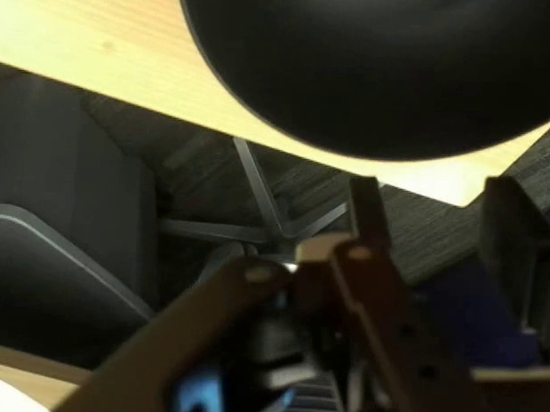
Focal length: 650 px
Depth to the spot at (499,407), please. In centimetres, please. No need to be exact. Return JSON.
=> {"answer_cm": 9}
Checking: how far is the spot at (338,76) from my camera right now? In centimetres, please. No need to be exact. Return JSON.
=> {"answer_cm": 27}
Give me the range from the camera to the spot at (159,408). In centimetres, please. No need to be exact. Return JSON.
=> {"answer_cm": 9}
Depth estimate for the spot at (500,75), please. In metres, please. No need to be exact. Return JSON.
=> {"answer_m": 0.27}
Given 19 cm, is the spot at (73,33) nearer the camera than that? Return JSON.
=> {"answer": false}
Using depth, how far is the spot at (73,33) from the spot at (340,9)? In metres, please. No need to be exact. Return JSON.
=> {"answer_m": 0.12}
